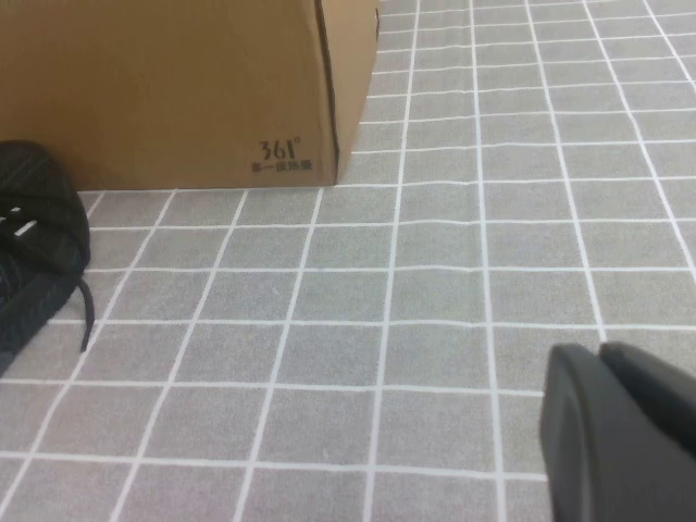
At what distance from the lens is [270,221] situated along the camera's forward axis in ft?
1.26

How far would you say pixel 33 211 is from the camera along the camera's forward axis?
348mm

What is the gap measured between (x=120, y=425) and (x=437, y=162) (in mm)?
243

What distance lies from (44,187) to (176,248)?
0.08m

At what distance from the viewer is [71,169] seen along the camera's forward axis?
421 mm

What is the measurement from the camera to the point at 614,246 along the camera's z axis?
33.6cm

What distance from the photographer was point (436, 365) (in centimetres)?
28.9

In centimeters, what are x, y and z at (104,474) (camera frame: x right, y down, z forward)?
(-9.4, 8.3, 26.5)

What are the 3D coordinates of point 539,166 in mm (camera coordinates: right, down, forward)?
(121, -61, 396)

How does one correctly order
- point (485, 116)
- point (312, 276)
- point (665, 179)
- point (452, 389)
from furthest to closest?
point (485, 116) → point (665, 179) → point (312, 276) → point (452, 389)

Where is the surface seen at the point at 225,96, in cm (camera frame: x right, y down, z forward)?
(-6.4, -9.7, 36.9)

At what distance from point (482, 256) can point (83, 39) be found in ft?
0.80

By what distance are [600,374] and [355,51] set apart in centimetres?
36.6

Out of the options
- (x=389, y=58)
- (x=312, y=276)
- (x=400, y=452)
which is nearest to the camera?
(x=400, y=452)

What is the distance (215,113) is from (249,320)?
13.0cm

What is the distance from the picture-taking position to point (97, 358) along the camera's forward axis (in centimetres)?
31.5

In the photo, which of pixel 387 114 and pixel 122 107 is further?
pixel 387 114

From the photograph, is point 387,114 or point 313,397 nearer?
point 313,397

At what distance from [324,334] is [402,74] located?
279 mm

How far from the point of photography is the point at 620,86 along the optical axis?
0.46 metres

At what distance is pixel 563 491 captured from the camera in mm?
105

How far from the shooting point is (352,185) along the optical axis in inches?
15.86

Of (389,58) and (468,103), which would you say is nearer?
(468,103)
